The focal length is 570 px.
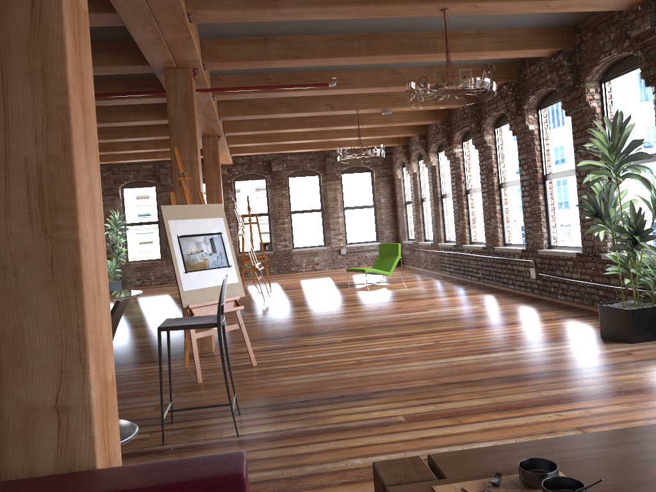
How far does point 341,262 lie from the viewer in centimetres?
1564

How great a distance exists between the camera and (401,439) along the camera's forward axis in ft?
10.7

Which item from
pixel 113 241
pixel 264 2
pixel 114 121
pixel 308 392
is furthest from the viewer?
pixel 113 241

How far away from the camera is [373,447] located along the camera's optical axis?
319cm

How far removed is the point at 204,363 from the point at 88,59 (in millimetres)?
4146

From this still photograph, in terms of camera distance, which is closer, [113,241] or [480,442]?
[480,442]

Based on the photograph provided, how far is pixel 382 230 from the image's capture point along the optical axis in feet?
51.9

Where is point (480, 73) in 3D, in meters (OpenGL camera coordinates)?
(1.28, 1.23, -4.75)

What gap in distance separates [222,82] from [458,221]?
5.61 metres

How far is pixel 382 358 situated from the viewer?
5.25 meters

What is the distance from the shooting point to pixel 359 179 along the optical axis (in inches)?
627

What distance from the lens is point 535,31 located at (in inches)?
262

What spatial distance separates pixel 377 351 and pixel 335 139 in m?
7.53

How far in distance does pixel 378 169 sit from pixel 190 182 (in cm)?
1016

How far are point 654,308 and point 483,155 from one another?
4.98 metres

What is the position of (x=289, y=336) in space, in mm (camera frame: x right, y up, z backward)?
(-447, -1372, -6661)

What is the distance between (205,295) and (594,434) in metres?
3.92

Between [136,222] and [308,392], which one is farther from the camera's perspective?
[136,222]

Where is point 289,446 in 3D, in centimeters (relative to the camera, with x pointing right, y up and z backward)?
(-23, -132, -331)

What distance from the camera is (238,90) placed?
7005 millimetres

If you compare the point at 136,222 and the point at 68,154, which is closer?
the point at 68,154

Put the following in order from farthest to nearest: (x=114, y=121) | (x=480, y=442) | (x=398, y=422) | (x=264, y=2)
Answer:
(x=114, y=121), (x=264, y=2), (x=398, y=422), (x=480, y=442)

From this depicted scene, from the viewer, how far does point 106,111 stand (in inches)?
348
